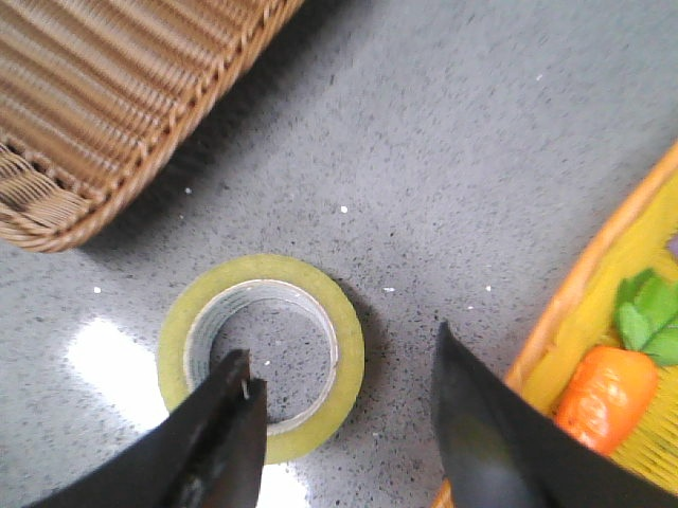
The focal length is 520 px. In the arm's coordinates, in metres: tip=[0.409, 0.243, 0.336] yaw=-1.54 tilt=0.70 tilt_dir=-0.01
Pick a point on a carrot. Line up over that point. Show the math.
Carrot: pixel (610, 391)
Where the gripper would land: (338, 408)
Error right in the image ≈ 0.146 m
Error up in the image ≈ 0.006 m
Image right, in the arm's axes = (cos(yaw), sin(yaw)) = (cos(-1.54), sin(-1.54)) = (0.031, -1.000)
Image up, in the arm's axes = (-sin(yaw), cos(yaw)) = (1.000, 0.031)
Move = error right · image right + error up · image up = 0.146 · (0.031, -1.000) + 0.006 · (1.000, 0.031) = (0.011, -0.146) m
New position = tip + move = (0.409, 0.243) + (0.011, -0.146) = (0.420, 0.097) m
Distance to move = √(0.011² + (-0.146)²) = 0.146 m
Already lined up (within 0.02 m)? 0.146 ≥ 0.02, so no
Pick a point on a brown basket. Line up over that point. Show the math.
Brown basket: pixel (109, 79)
Where the gripper would land: (338, 408)
Error right in the image ≈ -0.149 m
Error up in the image ≈ 0.215 m
Image right, in the arm's axes = (cos(yaw), sin(yaw)) = (cos(-1.54), sin(-1.54)) = (0.031, -1.000)
Image up, in the arm's axes = (-sin(yaw), cos(yaw)) = (1.000, 0.031)
Move = error right · image right + error up · image up = -0.149 · (0.031, -1.000) + 0.215 · (1.000, 0.031) = (0.210, 0.156) m
New position = tip + move = (0.409, 0.243) + (0.210, 0.156) = (0.619, 0.399) m
Distance to move = √(0.210² + 0.156²) = 0.262 m
Already lined up (within 0.02 m)? 0.262 ≥ 0.02, so no
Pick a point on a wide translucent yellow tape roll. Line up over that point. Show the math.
Wide translucent yellow tape roll: pixel (248, 279)
Where the gripper would land: (338, 408)
Error right in the image ≈ -0.049 m
Error up in the image ≈ 0.069 m
Image right, in the arm's axes = (cos(yaw), sin(yaw)) = (cos(-1.54), sin(-1.54)) = (0.031, -1.000)
Image up, in the arm's axes = (-sin(yaw), cos(yaw)) = (1.000, 0.031)
Move = error right · image right + error up · image up = -0.049 · (0.031, -1.000) + 0.069 · (1.000, 0.031) = (0.067, 0.051) m
New position = tip + move = (0.409, 0.243) + (0.067, 0.051) = (0.476, 0.294) m
Distance to move = √(0.067² + 0.051²) = 0.084 m
Already lined up (within 0.02 m)? 0.084 ≥ 0.02, so no
